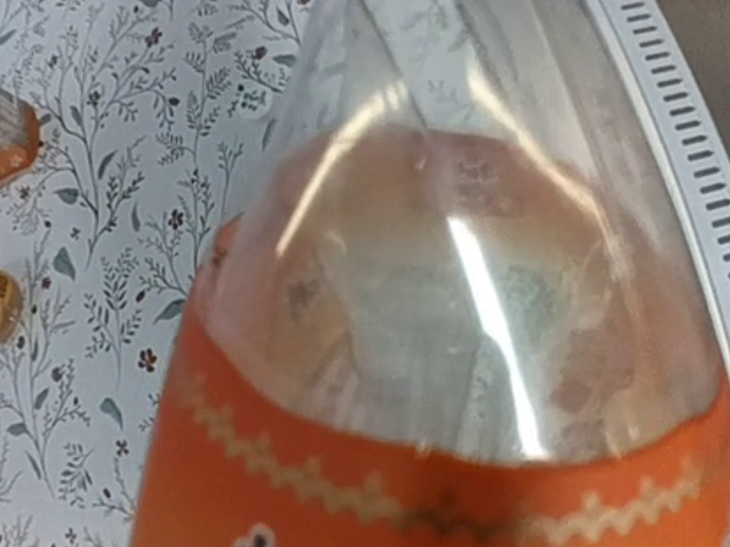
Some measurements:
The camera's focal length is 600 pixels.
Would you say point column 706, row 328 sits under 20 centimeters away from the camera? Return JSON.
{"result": false}
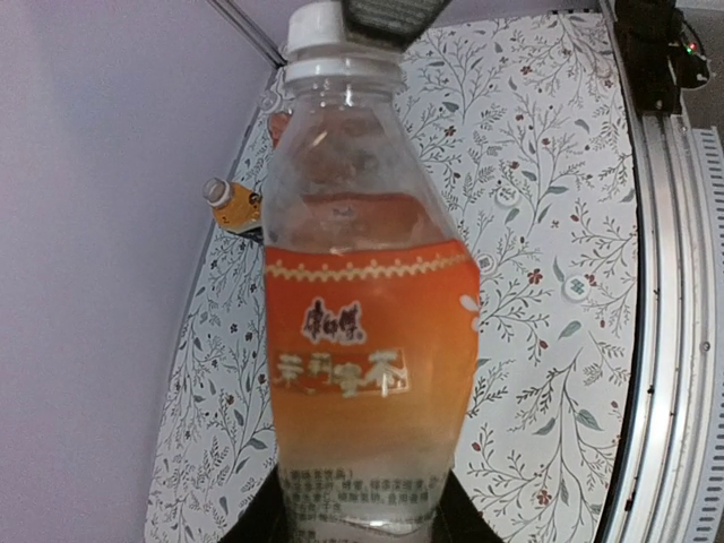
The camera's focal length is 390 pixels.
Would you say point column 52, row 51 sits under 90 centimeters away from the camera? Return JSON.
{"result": true}
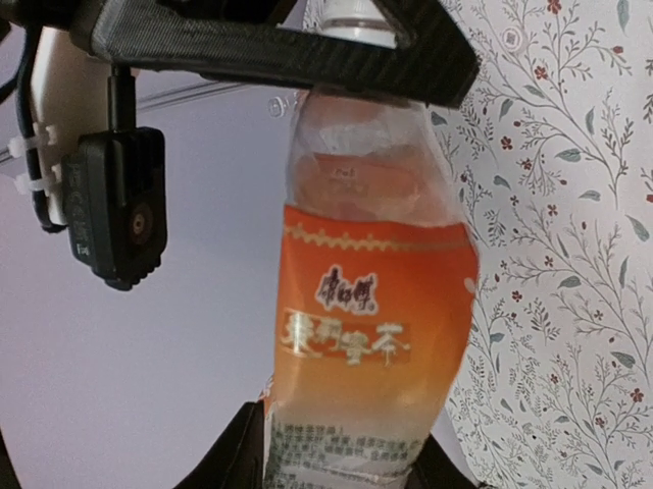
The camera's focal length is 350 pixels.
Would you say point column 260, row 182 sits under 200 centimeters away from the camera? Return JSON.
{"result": true}
